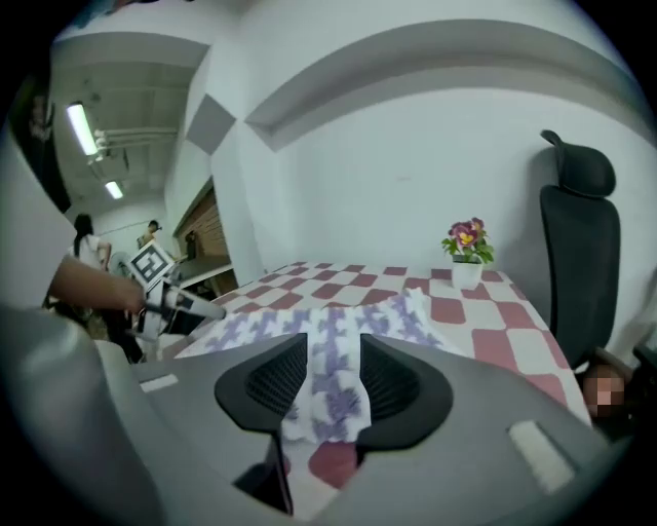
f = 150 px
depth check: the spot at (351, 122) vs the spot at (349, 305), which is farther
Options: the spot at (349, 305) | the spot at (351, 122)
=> the spot at (351, 122)
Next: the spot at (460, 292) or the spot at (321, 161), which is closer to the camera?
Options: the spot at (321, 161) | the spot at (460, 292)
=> the spot at (460, 292)
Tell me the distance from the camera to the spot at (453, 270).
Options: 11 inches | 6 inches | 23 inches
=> 11 inches
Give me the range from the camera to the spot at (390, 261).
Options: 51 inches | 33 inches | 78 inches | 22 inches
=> 22 inches
